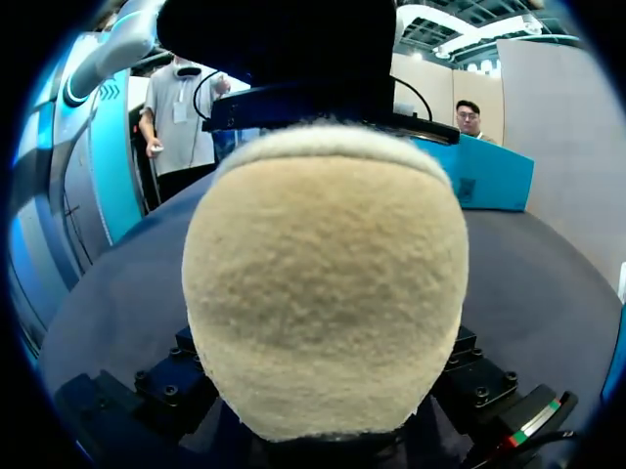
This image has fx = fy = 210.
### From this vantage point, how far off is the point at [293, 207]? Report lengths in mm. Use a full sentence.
The point at [293, 207] has a depth from the camera of 40 millimetres.

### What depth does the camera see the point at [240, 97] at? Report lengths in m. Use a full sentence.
The depth of the point at [240, 97] is 0.076 metres.

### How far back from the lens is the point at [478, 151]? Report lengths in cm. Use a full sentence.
The estimated depth of the point at [478, 151] from the camera is 27.4 centimetres.

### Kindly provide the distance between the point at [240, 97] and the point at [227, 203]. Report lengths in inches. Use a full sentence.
The real-world distance between the point at [240, 97] and the point at [227, 203] is approximately 2.9 inches.

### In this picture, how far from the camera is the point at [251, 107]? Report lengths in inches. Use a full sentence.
The camera is separated from the point at [251, 107] by 3.1 inches.

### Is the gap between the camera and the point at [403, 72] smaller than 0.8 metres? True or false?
false

